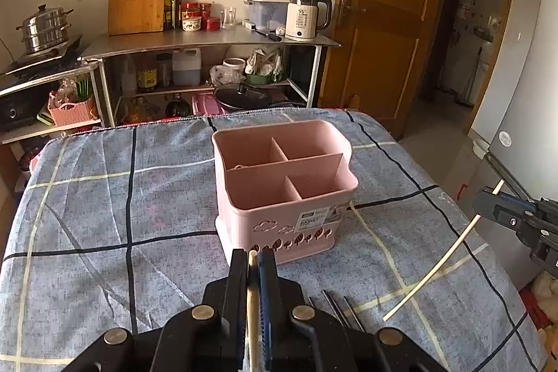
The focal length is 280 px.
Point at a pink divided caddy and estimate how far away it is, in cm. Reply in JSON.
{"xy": [287, 184], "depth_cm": 31.0}
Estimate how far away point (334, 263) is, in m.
0.344
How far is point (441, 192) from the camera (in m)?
0.458
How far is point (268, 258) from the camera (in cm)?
11.1
